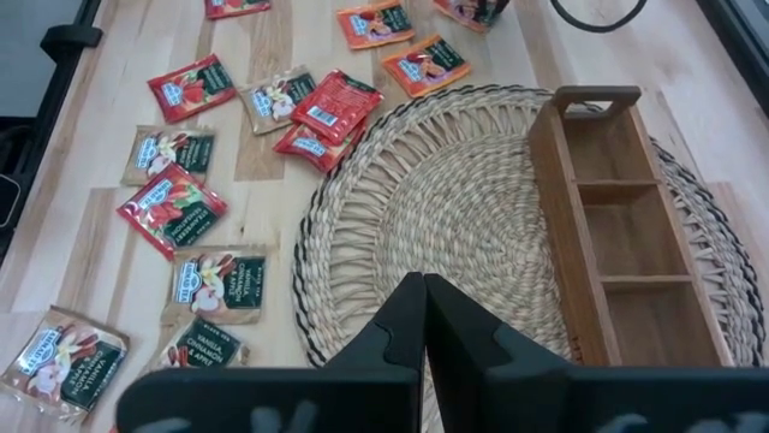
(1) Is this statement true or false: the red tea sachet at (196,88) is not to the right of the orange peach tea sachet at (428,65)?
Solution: true
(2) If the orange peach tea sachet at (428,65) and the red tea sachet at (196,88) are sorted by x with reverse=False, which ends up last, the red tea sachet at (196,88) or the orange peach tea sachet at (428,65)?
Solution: the orange peach tea sachet
